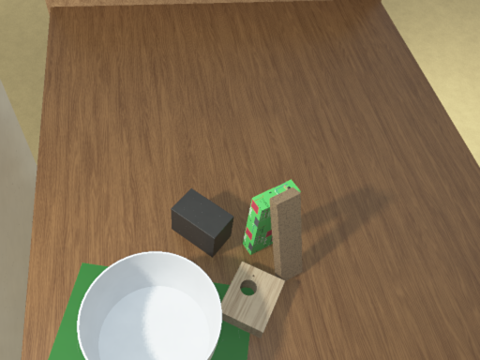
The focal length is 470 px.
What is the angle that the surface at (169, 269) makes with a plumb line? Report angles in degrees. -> 6°
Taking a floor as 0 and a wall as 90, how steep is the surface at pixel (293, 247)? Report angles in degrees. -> 70°
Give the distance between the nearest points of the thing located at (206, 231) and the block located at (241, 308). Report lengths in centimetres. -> 6.7 cm
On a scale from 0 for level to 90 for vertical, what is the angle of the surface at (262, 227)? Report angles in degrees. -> 90°
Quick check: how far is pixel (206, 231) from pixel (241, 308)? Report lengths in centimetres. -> 17.9 cm
